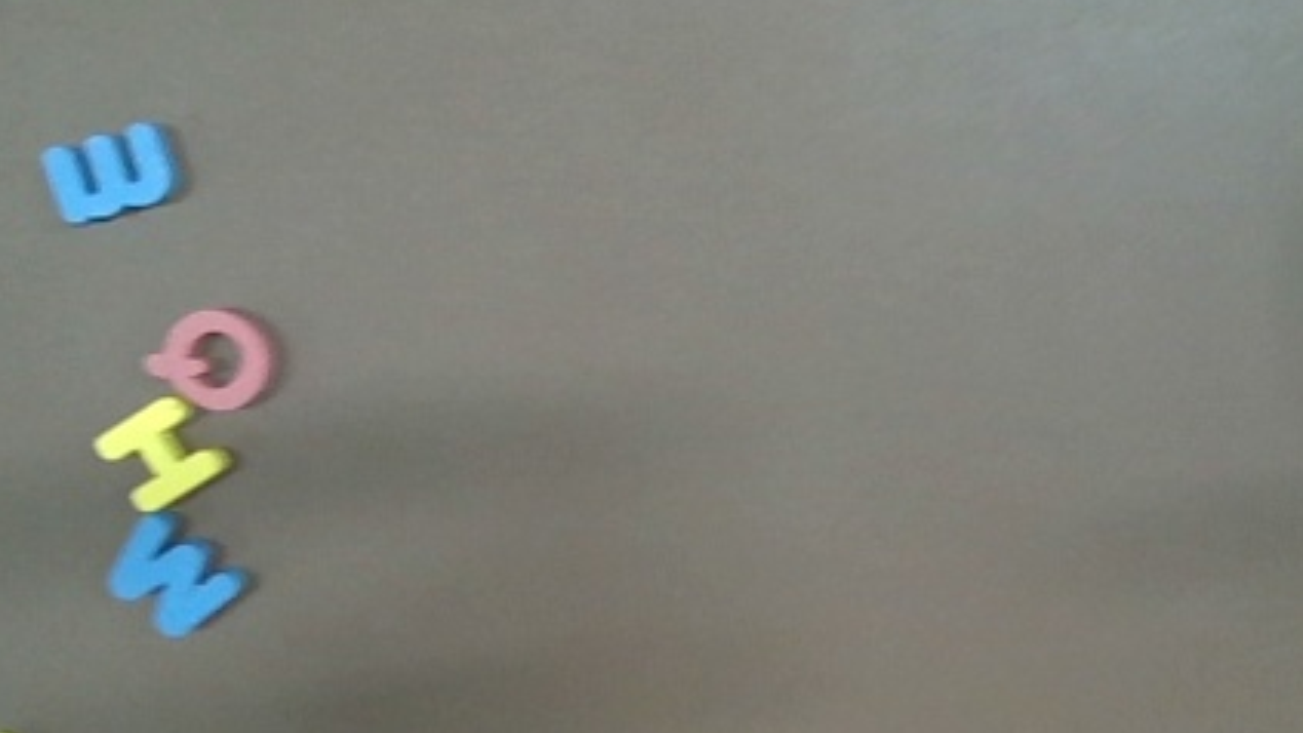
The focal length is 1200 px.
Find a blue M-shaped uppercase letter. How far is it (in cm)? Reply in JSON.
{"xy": [109, 174], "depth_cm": 36.5}
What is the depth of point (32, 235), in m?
0.377
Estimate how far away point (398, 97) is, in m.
0.366
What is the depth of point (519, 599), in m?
0.400
